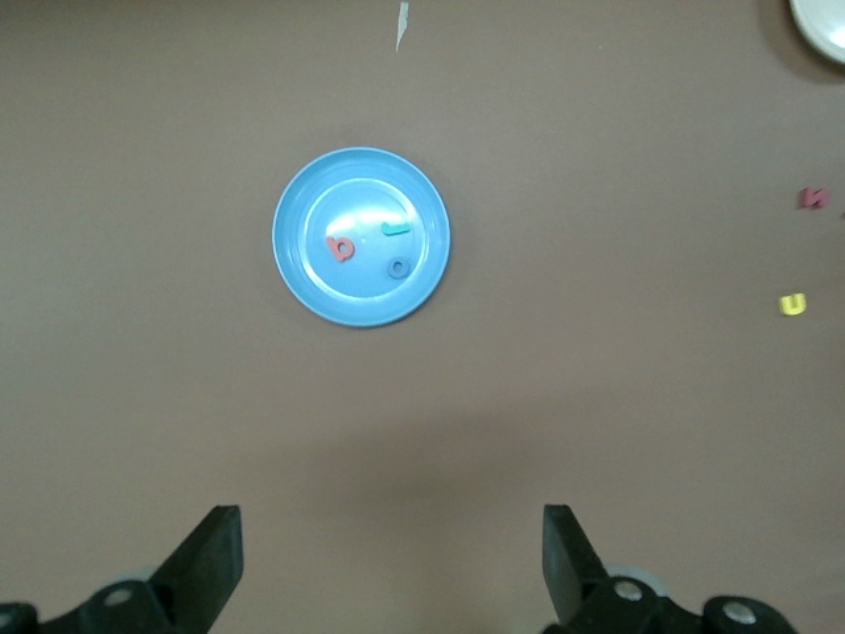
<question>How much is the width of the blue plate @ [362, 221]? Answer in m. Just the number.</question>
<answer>0.199</answer>
